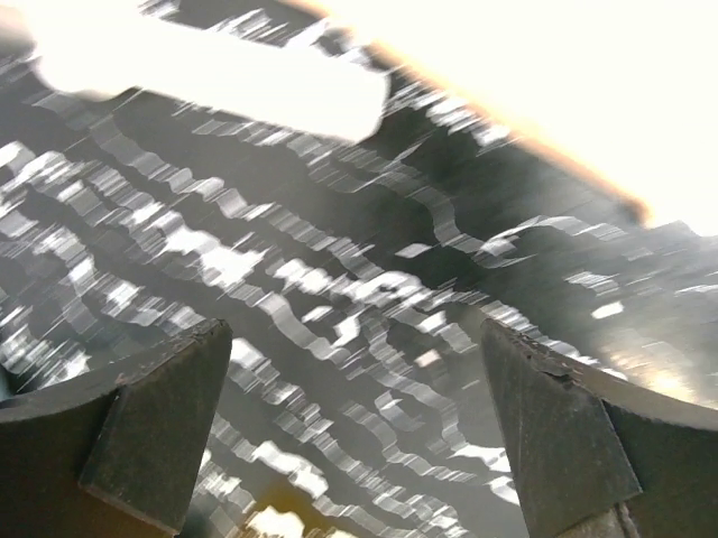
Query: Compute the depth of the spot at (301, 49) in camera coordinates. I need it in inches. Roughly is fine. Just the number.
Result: 9
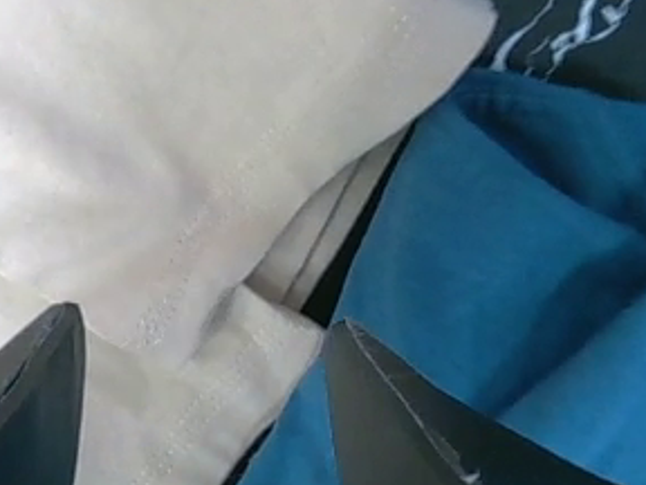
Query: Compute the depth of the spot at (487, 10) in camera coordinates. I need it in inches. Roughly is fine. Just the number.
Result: 9
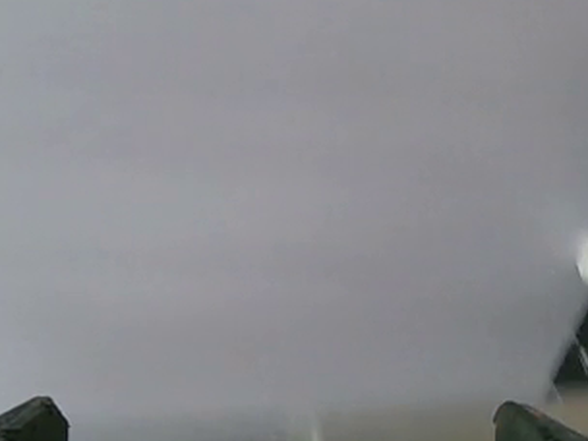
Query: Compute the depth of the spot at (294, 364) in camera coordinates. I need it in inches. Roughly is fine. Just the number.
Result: 17
